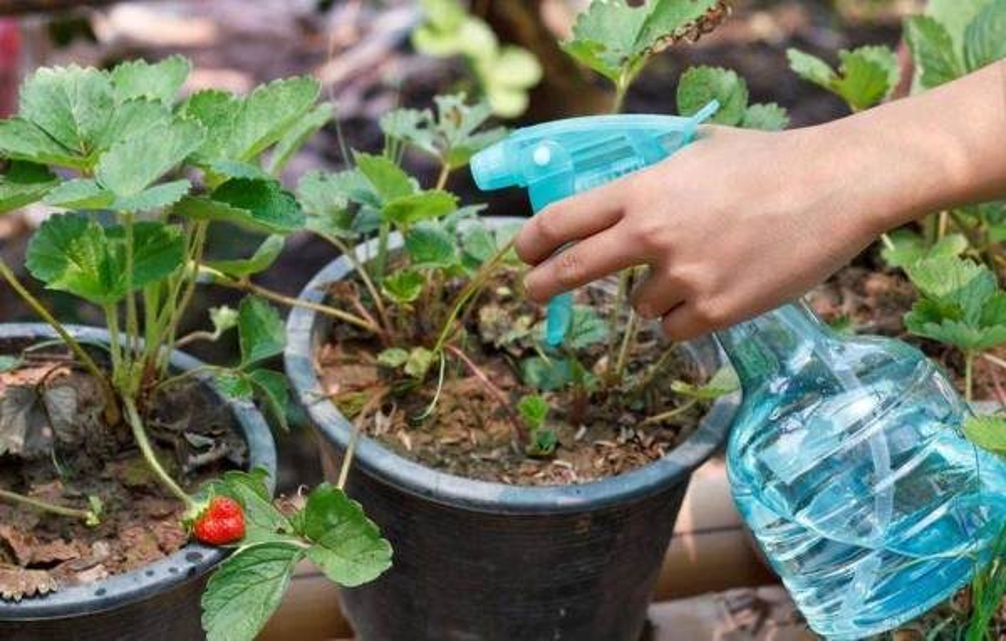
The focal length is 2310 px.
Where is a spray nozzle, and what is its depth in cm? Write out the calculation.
Location: (580, 165)
Opposite edges: (480, 188), (715, 101)
Size in pixels = √((715 - 480)² + (188 - 101)²) = 251 px
Real size ≈ 11.3 cm
Distance = focal length · real size / size in pixels = 2310 · 11.3 / 251 = 104.0 cm
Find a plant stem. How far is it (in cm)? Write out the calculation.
Location: (129, 301)
Opposite edges: (128, 213), (131, 391)
Size in pixels = √((131 - 128)² + (391 - 213)²) = 178 px
Real size ≈ 8.8 cm
Distance = focal length · real size / size in pixels = 2310 · 8.8 / 178 = 114.2 cm
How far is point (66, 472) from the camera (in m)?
1.127
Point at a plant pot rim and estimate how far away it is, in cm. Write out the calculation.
Location: (482, 489)
Opposite edges: (287, 375), (683, 479)
Size in pixels = √((683 - 287)² + (479 - 375)²) = 409 px
Real size ≈ 19.7 cm
Distance = focal length · real size / size in pixels = 2310 · 19.7 / 409 = 111.3 cm
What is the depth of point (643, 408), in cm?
120.2
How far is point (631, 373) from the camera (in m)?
1.232
